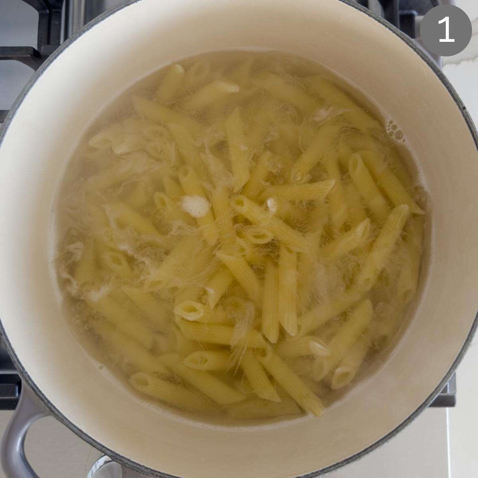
[request] For a two-finger grasp, how wide is the pasta noodle at 238,149, in centimetres? A rough figure will do.
[reply] Just about 1 centimeter.
[request] Along its longest axis, how long is the penne pasta at 219,334, in centimetres? A rough figure will do.
[reply] 5 centimeters.
[request] Judging by the image, how wide do you think the penne pasta at 219,334 is, in centimetres? A rough figure will do.
[reply] Probably around 1 centimeter.
[request] Say the depth of the pasta noodle at 238,149. In centimetres, please. A rough figure will do.
[reply] I'd estimate 39 centimeters.
